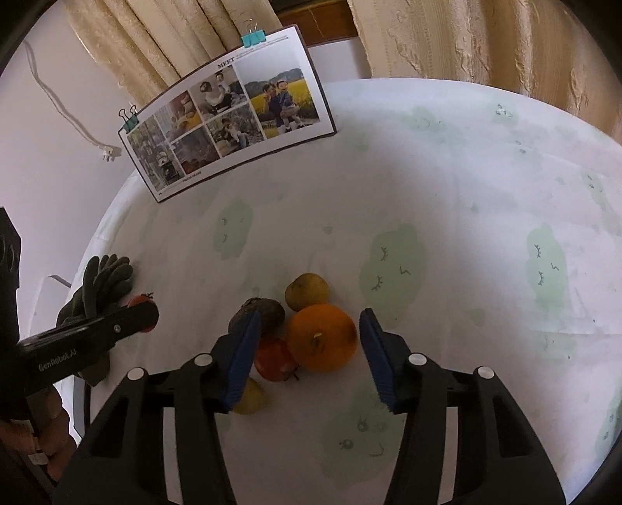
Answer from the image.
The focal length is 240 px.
[request] Roughly how far is the surface at <107, 250> from the surface at <145, 253> in the actual scene?
[reply] 18.2 centimeters
[request] is the small red fruit at <272, 359> further away than 20 centimeters from cam
Write 1 for yes and 0 for no.
[reply] 0
[request] which one closer to camera, the surface at <359, 295> or the surface at <336, 170>?
[reply] The surface at <359, 295>
[request] What's the distance to the surface at <158, 250> from the camera position?
[reply] 25.9 centimeters
[request] distance from camera to the surface at <145, 253>?
[reply] 27.1 centimeters
[request] Camera distance of the surface at <374, 408>?
[reply] 11.2 centimeters
